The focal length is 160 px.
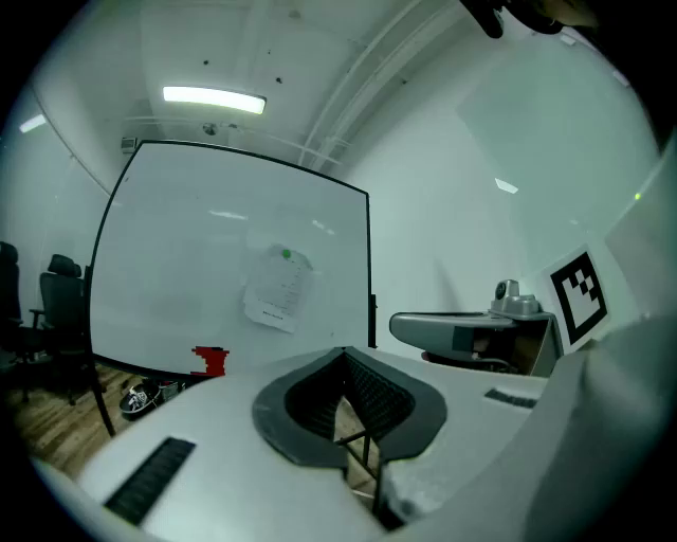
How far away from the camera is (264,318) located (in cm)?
52.5

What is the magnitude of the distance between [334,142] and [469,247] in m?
2.192

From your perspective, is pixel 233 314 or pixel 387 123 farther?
pixel 387 123

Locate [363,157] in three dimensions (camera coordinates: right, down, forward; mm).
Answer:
(299, -1374, 1712)

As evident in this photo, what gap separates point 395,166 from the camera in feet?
4.201

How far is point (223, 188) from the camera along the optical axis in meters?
0.502

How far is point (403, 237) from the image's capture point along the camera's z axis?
1141 millimetres

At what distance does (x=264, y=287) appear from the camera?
21.35 inches

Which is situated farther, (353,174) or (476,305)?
(353,174)

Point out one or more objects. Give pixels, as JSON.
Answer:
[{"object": "ceiling strip light", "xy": [213, 100]}]

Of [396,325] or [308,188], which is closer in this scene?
[396,325]

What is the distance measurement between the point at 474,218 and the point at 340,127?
1937 mm

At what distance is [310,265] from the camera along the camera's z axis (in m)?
0.642

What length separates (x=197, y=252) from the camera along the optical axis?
1.444ft

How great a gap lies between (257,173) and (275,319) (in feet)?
1.973

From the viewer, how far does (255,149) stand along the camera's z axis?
7.093 ft

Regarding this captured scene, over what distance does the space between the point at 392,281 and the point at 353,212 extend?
630 mm

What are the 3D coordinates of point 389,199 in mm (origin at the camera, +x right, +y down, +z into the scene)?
(446, -613, 1303)
